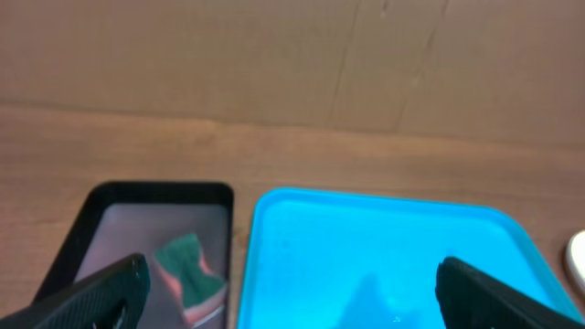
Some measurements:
1. What's the distance to the surface at [212, 210] from the camera position? A rough figure will do.
The depth is 17 in.
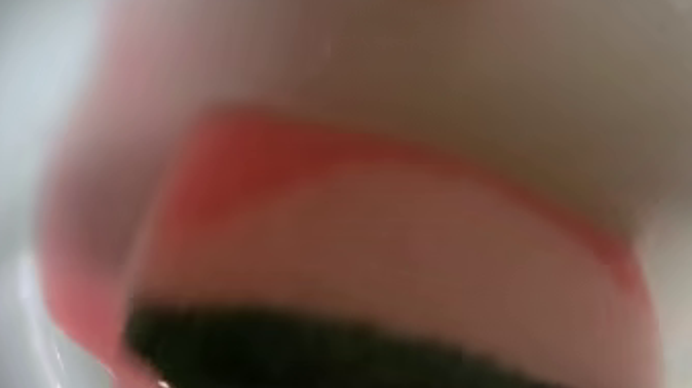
2. What's the distance to the surface at [267, 95] from the camera position? A rough figure will do.
The depth is 4 in.
